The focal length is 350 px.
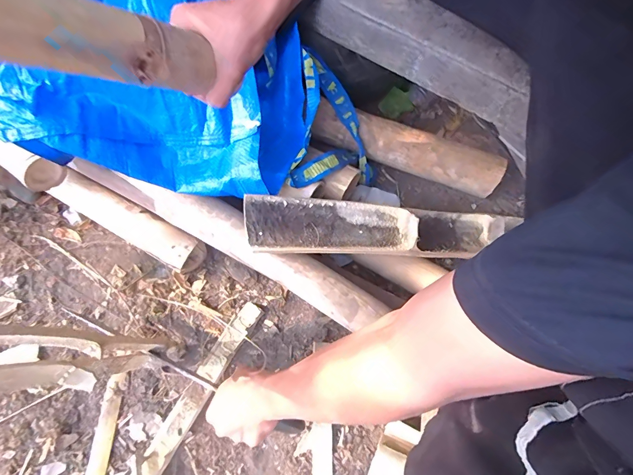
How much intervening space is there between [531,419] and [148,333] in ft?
1.95

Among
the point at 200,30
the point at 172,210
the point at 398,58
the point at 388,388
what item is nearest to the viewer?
the point at 388,388

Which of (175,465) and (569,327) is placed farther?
(175,465)

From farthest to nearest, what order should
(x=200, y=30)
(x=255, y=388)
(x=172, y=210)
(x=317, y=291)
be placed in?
(x=172, y=210) > (x=317, y=291) > (x=255, y=388) > (x=200, y=30)

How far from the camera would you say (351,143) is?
644mm

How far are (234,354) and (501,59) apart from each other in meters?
0.60

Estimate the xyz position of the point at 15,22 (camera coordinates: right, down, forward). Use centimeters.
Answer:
(-18.8, -13.5, 21.6)

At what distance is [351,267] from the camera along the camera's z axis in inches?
25.58

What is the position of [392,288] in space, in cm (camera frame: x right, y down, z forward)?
(14.0, 9.3, 63.5)

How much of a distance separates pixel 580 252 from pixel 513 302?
0.03 meters

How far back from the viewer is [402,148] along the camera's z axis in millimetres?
623

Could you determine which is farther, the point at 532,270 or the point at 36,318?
the point at 36,318

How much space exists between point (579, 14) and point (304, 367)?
378mm

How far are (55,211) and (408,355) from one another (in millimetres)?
786

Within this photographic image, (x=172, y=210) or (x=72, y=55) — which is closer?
(x=72, y=55)

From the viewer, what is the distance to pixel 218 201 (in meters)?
0.53

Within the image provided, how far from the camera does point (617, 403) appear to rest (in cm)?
14.4

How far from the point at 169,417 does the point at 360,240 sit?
0.42 m

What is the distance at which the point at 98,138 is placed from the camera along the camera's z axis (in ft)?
1.52

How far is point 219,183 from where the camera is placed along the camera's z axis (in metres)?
0.50

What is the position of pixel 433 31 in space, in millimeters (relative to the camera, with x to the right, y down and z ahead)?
(161, -283, 475)

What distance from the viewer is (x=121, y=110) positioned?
1.598 ft

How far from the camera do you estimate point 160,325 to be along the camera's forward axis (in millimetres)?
625
